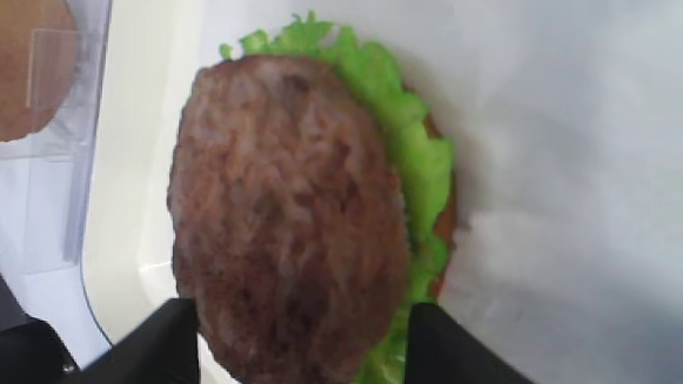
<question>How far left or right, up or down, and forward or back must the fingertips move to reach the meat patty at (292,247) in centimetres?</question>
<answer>left by 0.4 cm, then up by 1.0 cm, then forward by 2.0 cm</answer>
